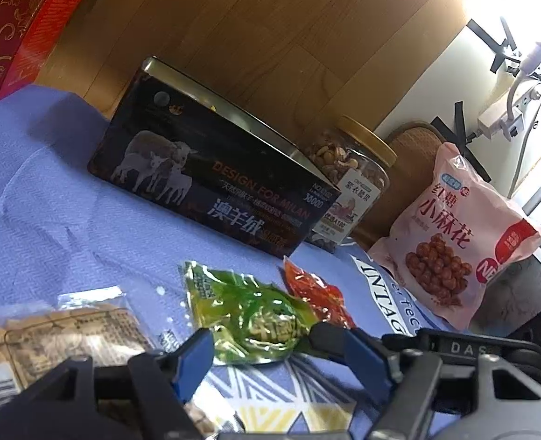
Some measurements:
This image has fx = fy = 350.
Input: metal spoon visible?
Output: No.
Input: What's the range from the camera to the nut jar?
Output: About 391 millimetres.
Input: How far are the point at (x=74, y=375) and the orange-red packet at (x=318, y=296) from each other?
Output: About 228 millimetres.
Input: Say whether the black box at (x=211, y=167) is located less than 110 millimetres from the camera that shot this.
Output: No.
